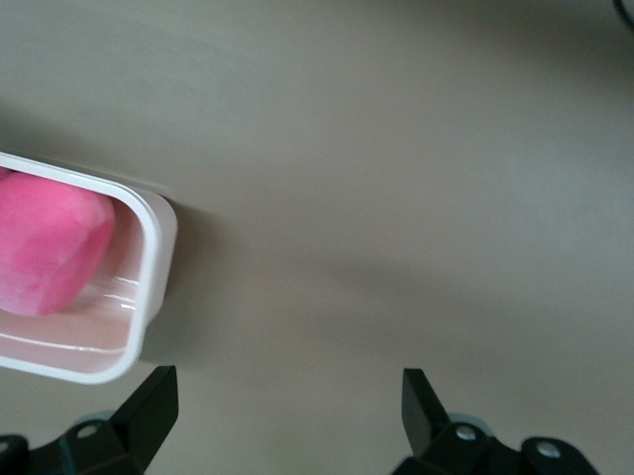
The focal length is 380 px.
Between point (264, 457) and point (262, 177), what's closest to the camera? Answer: Going with point (262, 177).
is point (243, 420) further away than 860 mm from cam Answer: No
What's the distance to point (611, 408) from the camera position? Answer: I'd say 615 mm.
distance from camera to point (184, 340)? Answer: It's about 583 mm away.
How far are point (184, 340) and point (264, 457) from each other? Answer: Somewhere around 237 mm.
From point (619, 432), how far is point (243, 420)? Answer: roughly 614 mm
